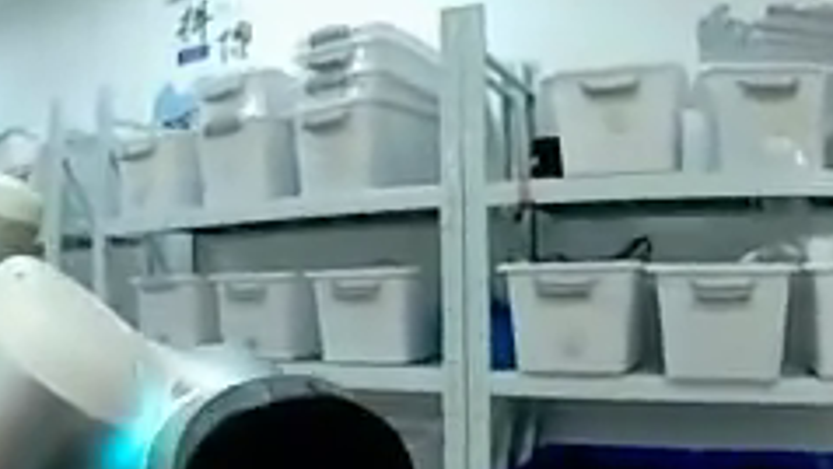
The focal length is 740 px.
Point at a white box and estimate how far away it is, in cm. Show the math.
Location: (575, 309)
Edge pixels: (516, 318), (638, 318)
Size in pixels = 638 - 516 = 122 px
Physical size ≈ 25.4 cm
Distance = focal length * physical size / size in pixels = 740 * 25.4 / 122 = 154.1 cm
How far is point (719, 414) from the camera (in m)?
1.94
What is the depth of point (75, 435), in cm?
29.5
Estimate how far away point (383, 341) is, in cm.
177.3
